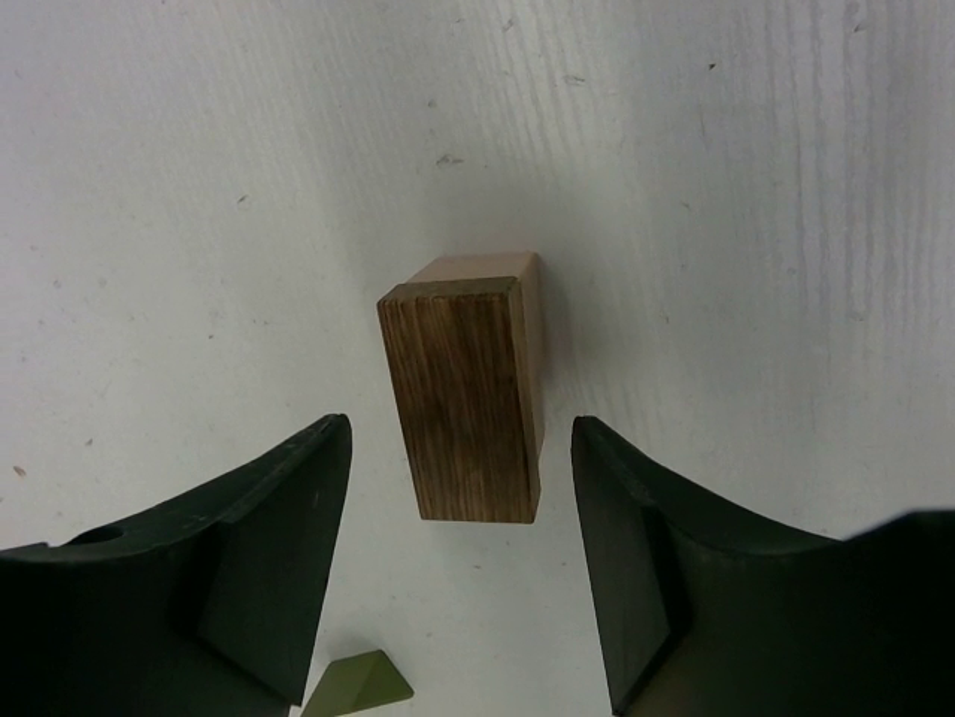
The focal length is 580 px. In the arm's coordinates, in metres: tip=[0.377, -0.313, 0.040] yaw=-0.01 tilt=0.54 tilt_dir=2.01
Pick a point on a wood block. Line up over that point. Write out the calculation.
Wood block: pixel (463, 396)
Where the gripper would land: (455, 459)
Error right in the picture ≈ 0.006 m
Error up in the picture ≈ 0.024 m
Picture right, in the arm's axes = (cos(yaw), sin(yaw)) = (cos(-0.01), sin(-0.01)) = (1.000, -0.010)
Picture up, in the arm's axes = (-sin(yaw), cos(yaw)) = (0.010, 1.000)
Move = error right × picture right + error up × picture up = 0.006 × (1.000, -0.010) + 0.024 × (0.010, 1.000) = (0.006, 0.024) m
Goal = tip + move = (0.377, -0.313) + (0.006, 0.024) = (0.383, -0.289) m
Distance to move = √(0.006² + 0.024²) = 0.025 m
Already lined up (within 0.02 m)? 0.025 ≥ 0.02, so no
